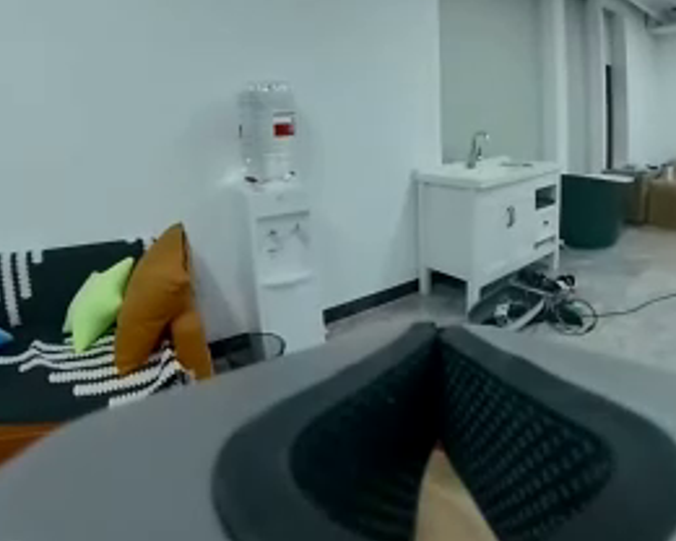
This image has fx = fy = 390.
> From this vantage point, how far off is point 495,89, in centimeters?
Roughly 288 cm.
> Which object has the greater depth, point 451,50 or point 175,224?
Point 451,50.
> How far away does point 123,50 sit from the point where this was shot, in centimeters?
Roughly 147 cm.
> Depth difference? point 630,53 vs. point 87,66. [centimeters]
Roughly 231 cm.
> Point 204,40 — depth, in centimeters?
Roughly 161 cm.
